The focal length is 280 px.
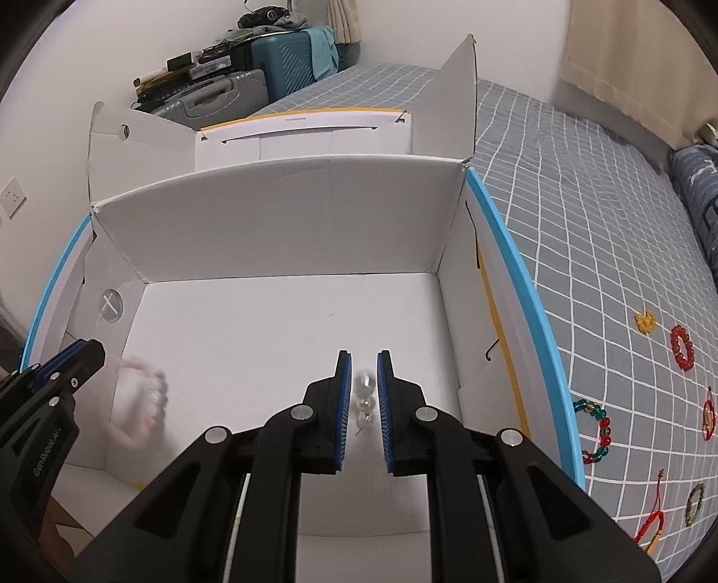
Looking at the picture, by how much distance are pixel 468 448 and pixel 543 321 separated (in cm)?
6.9

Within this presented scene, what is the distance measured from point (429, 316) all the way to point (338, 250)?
96 millimetres

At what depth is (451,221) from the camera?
0.672ft

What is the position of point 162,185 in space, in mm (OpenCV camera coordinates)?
(-157, -82, 158)

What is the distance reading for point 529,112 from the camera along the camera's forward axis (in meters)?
0.661

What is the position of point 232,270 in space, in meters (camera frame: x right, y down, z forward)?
(-0.129, -0.021, 0.243)

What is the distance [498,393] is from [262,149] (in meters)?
0.417

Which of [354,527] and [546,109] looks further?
[546,109]

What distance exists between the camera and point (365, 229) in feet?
0.700

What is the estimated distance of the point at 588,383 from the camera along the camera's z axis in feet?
0.617

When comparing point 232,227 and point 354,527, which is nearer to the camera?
point 354,527

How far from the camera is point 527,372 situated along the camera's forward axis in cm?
10.4

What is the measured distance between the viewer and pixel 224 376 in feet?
0.648

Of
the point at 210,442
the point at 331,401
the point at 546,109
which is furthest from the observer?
the point at 546,109

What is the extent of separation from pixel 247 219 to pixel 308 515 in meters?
0.225

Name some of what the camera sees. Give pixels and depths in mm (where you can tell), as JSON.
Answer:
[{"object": "bed", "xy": [584, 189], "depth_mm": 433}, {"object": "pearl earring", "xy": [365, 395], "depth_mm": 194}, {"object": "pink bead bracelet", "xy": [142, 404]}, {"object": "open white cardboard box", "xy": [278, 233], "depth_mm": 212}, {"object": "red bead bracelet", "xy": [682, 348]}, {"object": "multicoloured bead bracelet", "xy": [595, 431]}]

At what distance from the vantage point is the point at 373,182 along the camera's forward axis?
178mm

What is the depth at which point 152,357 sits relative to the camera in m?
0.201
